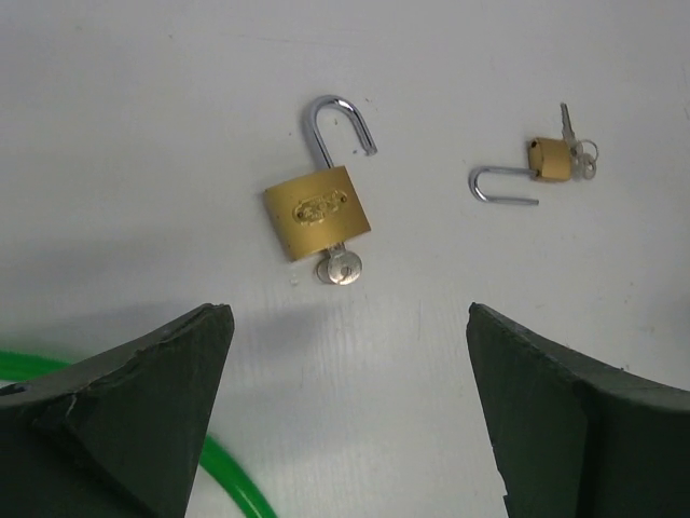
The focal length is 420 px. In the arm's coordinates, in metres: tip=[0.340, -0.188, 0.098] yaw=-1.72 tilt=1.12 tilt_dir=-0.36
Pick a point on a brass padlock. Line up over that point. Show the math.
Brass padlock: pixel (317, 213)
Spot straight below the gripper: (288, 324)
Error right in the image ≈ 0.009 m
Error up in the image ≈ 0.056 m
Image right, in the arm's axes = (cos(yaw), sin(yaw)) = (cos(-1.72), sin(-1.72)) = (-0.149, -0.989)
Image up, in the arm's axes = (-sin(yaw), cos(yaw)) = (0.989, -0.149)
Move = error right × image right + error up × image up = 0.009 × (-0.149, -0.989) + 0.056 × (0.989, -0.149) = (0.054, -0.017) m
New position = tip + move = (0.340, -0.188) + (0.054, -0.017) = (0.394, -0.205) m
Distance to move = √(0.054² + (-0.017)²) = 0.057 m
Lined up to begin with (within 0.02 m)? 0.057 ≥ 0.02, so no
